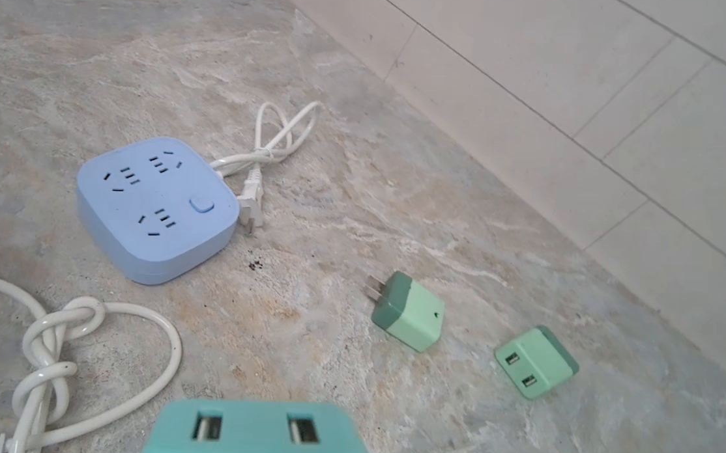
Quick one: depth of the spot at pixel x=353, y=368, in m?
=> approx. 0.319 meters
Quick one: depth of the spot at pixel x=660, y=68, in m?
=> approx. 0.545 meters
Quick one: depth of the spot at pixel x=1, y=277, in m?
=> approx. 0.220 meters
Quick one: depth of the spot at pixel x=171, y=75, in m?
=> approx. 0.428 meters
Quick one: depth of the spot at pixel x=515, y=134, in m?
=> approx. 0.630 meters
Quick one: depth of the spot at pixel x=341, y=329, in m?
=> approx. 0.335 meters
